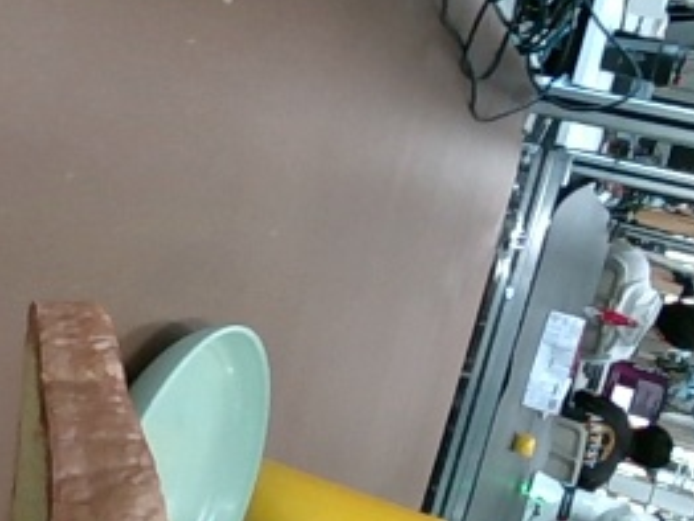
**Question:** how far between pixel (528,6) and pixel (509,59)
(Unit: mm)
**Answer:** 63 mm

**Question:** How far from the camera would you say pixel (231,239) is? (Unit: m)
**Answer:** 0.576 m

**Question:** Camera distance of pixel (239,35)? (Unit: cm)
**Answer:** 51.8 cm

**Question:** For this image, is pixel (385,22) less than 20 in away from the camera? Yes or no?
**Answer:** No

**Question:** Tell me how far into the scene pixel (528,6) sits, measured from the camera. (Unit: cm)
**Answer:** 124.0 cm

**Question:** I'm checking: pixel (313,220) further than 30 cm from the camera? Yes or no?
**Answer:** Yes

